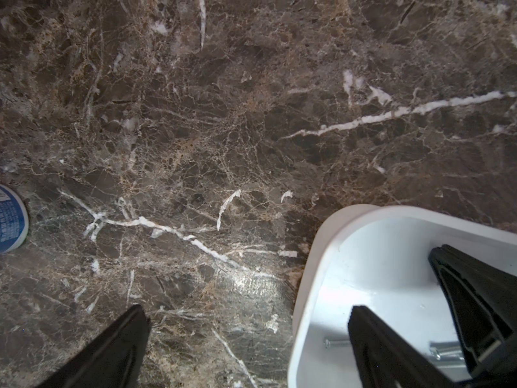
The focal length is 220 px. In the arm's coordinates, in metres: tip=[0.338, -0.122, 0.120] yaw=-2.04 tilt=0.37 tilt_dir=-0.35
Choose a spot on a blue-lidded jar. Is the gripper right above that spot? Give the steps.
Blue-lidded jar: at (2, 227)
Spot straight below the gripper: (254, 239)
Error right in the image: about -0.225 m
Error up in the image: about 0.014 m
Image right, in the arm's axes = (cos(yaw), sin(yaw)) = (cos(-2.04), sin(-2.04)) = (-0.452, -0.892)
Image up, in the arm's axes = (-sin(yaw), cos(yaw)) = (0.892, -0.452)
Move = error right * image right + error up * image up = -0.225 * (-0.452, -0.892) + 0.014 * (0.892, -0.452) = (0.114, 0.194) m
New position = tip + move = (0.338, -0.122) + (0.114, 0.194) = (0.452, 0.072) m
Length of the move = sqrt(0.114^2 + 0.194^2) = 0.225 m
Lined up (within 0.02 m)? 0.225 >= 0.02, so no
